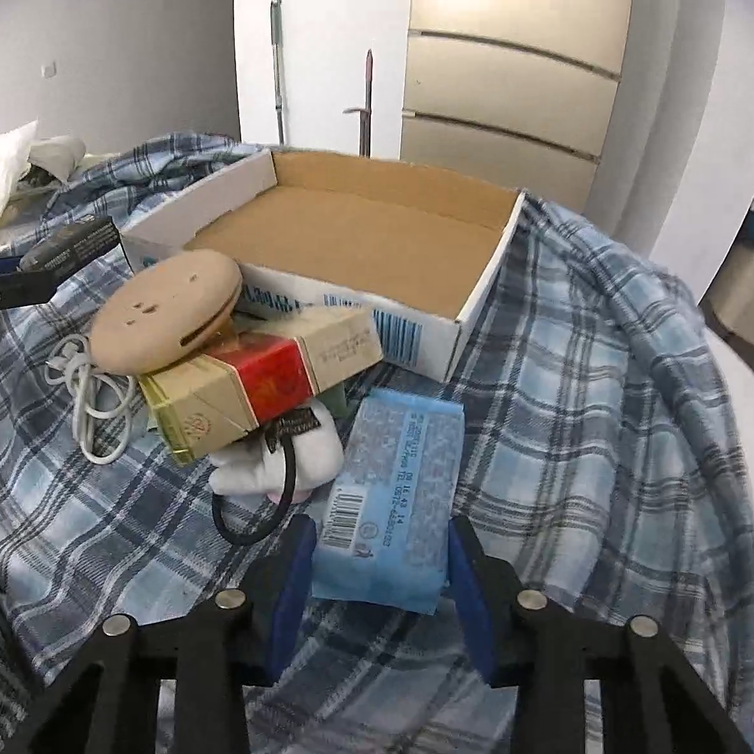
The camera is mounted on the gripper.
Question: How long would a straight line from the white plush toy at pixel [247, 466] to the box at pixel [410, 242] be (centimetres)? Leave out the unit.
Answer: 21

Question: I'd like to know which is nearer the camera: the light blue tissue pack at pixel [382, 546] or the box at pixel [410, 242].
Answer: light blue tissue pack

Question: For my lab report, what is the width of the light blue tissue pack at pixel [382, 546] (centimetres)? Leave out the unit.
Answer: 4

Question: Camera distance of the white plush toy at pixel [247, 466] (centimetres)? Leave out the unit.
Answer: 13

